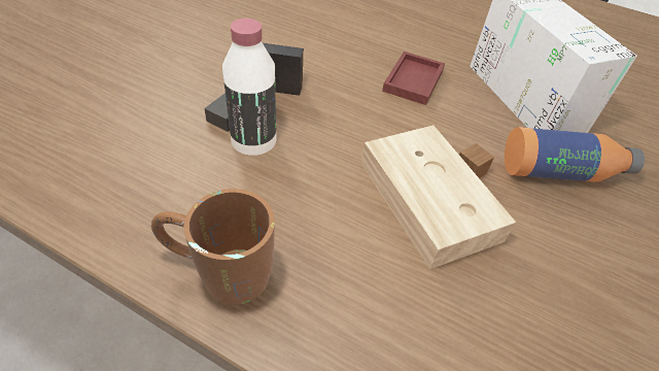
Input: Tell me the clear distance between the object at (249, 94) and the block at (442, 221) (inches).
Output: 4.2
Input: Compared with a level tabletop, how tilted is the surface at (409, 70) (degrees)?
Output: 0
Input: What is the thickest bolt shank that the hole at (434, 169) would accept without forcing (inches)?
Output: 0.9
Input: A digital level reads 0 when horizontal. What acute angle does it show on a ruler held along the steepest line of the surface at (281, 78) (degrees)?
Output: 90
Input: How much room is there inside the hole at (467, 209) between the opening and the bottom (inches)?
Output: 0.2
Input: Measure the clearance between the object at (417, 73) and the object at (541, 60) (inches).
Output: 1.8
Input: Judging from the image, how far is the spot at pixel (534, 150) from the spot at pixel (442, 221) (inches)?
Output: 5.9
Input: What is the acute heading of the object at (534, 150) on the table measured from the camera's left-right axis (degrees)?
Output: 2
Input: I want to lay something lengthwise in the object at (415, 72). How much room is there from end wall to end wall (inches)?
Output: 3.1
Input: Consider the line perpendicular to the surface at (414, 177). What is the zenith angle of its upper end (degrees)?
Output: 0
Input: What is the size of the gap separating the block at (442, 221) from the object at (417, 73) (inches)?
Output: 3.2
